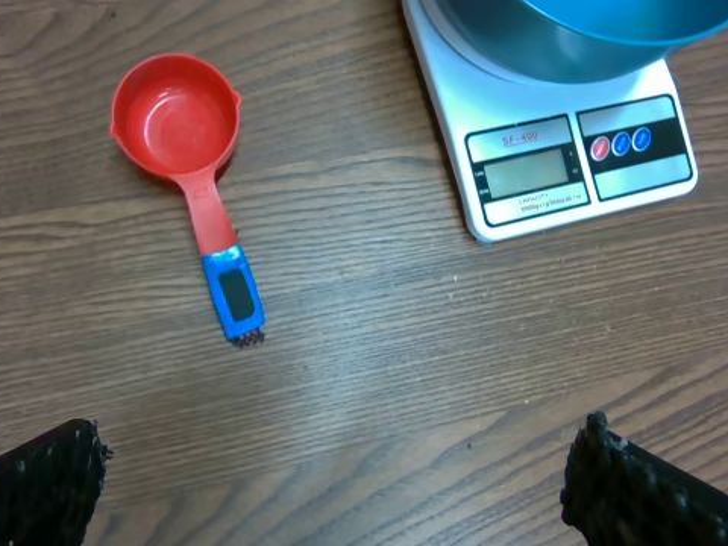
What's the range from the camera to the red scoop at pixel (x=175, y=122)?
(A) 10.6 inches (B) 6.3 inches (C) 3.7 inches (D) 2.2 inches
(A)
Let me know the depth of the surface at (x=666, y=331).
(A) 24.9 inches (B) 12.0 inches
(B)
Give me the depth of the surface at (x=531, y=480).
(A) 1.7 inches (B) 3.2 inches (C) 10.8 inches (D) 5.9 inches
(C)
